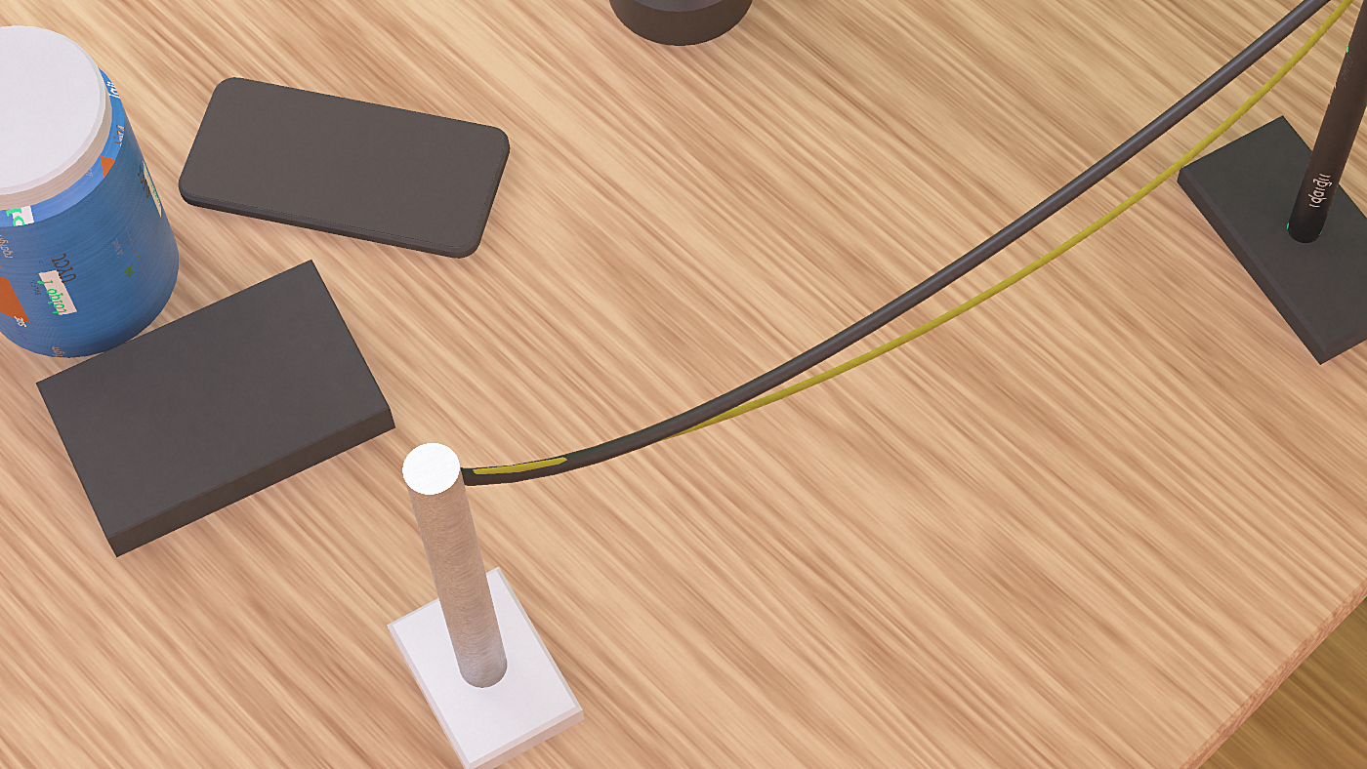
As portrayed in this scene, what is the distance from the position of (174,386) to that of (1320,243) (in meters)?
0.502

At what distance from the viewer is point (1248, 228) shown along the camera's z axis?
3.757 feet

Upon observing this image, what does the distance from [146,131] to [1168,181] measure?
46.8 centimetres

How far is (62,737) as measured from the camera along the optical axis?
3.502 ft

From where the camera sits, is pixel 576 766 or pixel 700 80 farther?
pixel 700 80

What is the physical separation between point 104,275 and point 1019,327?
394 mm

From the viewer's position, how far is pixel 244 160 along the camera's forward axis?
3.889 ft

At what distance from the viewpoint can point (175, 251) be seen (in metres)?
1.158

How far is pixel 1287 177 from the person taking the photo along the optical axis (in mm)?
1157

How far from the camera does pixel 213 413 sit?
111.2 centimetres

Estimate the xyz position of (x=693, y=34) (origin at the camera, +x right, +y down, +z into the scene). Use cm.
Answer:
(0.5, -16.2, 120.6)

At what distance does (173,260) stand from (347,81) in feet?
0.414

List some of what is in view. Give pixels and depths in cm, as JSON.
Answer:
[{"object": "box", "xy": [215, 407], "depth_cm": 111.3}]

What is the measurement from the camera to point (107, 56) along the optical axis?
1225mm

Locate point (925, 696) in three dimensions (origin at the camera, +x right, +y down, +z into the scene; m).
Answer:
(0.099, 0.127, 1.064)

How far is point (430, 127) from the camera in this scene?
1191mm

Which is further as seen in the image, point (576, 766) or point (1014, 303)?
point (1014, 303)

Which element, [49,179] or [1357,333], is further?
[1357,333]
